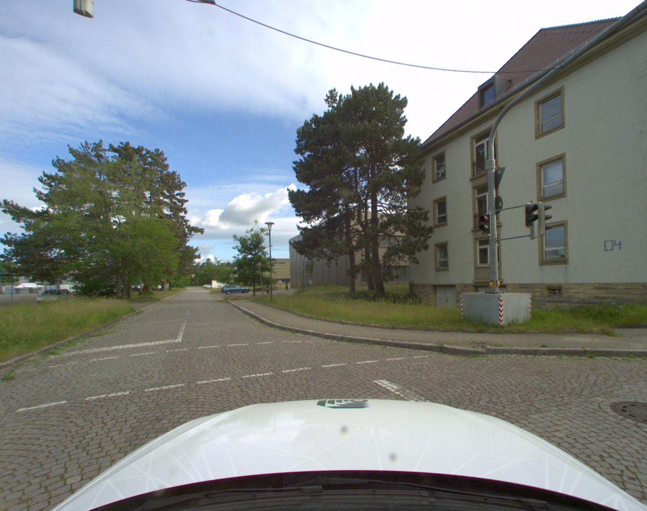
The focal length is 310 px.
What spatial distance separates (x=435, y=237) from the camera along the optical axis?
2470cm

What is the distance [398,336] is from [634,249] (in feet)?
41.5

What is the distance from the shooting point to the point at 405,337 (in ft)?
26.9

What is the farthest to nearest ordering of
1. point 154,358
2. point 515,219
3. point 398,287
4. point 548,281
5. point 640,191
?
point 398,287, point 515,219, point 548,281, point 640,191, point 154,358

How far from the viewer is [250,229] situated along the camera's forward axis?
33.6m

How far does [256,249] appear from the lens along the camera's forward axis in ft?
105

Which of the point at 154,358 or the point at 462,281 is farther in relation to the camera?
the point at 462,281

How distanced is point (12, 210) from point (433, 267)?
143 feet

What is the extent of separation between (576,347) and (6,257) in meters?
46.7

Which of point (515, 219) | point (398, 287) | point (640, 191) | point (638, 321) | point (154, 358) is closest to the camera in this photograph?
point (154, 358)

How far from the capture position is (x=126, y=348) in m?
8.00

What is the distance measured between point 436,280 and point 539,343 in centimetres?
1813

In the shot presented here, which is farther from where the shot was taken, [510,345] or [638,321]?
[638,321]

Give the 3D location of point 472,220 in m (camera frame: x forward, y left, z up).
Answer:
(21.31, -10.36, 2.35)

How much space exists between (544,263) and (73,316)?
2199 centimetres

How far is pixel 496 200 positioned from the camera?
9.52 meters

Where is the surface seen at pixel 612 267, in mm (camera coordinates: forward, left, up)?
(13753, -13363, -539)

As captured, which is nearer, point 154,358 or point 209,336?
point 154,358

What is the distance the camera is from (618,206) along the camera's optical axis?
45.0ft

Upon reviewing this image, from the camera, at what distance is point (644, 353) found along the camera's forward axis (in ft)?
19.4

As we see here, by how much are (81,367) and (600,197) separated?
20.2 meters

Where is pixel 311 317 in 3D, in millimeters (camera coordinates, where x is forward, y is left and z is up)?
(12812, 477, -2548)

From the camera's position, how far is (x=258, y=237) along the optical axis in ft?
108
